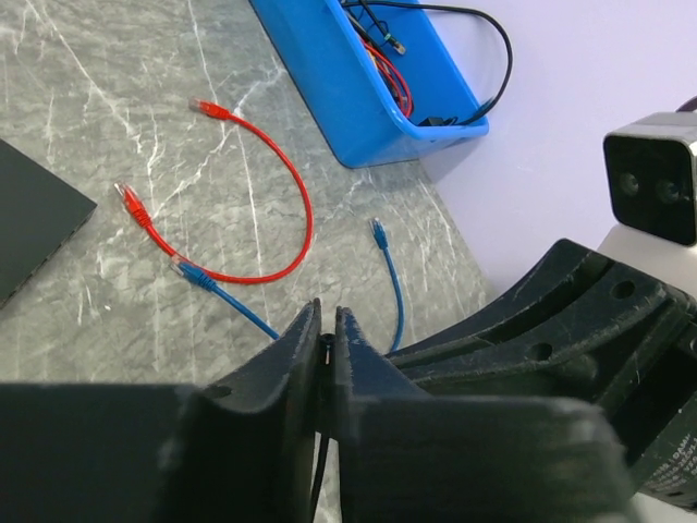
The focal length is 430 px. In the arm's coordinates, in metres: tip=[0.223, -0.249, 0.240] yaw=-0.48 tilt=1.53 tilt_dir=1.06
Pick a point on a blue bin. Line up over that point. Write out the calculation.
Blue bin: pixel (362, 122)
Going straight down, the gripper lands at: (119, 435)
Gap right in the image ~ 0.147 m
Gap up in the image ~ 0.392 m
Image right, in the arm's axes = (cos(yaw), sin(yaw)) = (cos(-0.48), sin(-0.48)) = (0.887, -0.462)
Image up, in the arm's axes = (-sin(yaw), cos(yaw)) = (0.462, 0.887)
Move = gap right * image right + gap up * image up = 0.147 * (0.887, -0.462) + 0.392 * (0.462, 0.887) = (0.311, 0.280) m
New position = tip + move = (0.223, -0.249) + (0.311, 0.280) = (0.534, 0.031) m
Length of the move = sqrt(0.311**2 + 0.280**2) = 0.418 m
Lined up before the move (within 0.02 m)? 0.418 >= 0.02, so no
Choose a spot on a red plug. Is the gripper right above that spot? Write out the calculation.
Red plug: pixel (134, 206)
Going straight down, the gripper lands at: (119, 435)
Gap right in the image ~ -0.048 m, after correcting for the viewing angle (in raw pixels, the point is right of the landing spot)
Gap up in the image ~ 0.171 m
Image right, in the arm's axes = (cos(yaw), sin(yaw)) = (cos(-0.48), sin(-0.48)) = (0.887, -0.462)
Image up, in the arm's axes = (-sin(yaw), cos(yaw)) = (0.462, 0.887)
Move = gap right * image right + gap up * image up = -0.048 * (0.887, -0.462) + 0.171 * (0.462, 0.887) = (0.036, 0.174) m
New position = tip + move = (0.223, -0.249) + (0.036, 0.174) = (0.259, -0.075) m
Length of the move = sqrt(0.036**2 + 0.174**2) = 0.178 m
Lined up (within 0.02 m)? 0.178 >= 0.02, so no
